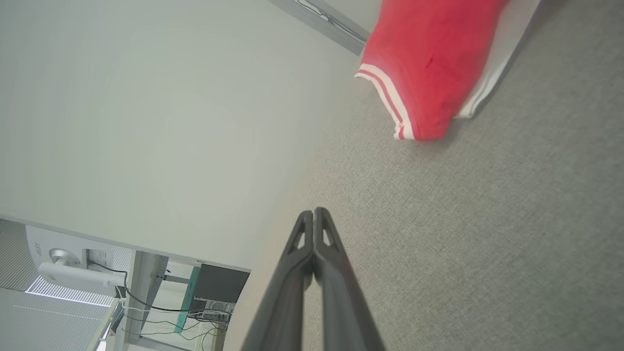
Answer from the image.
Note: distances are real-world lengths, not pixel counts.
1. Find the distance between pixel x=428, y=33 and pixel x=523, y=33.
About 0.058 m
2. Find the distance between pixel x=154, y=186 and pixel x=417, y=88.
About 0.806 m
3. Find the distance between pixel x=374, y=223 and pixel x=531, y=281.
About 0.117 m
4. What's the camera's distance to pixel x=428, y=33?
About 0.174 m
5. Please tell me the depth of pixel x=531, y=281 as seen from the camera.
About 0.111 m
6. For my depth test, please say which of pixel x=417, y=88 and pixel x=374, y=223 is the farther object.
Pixel x=374, y=223
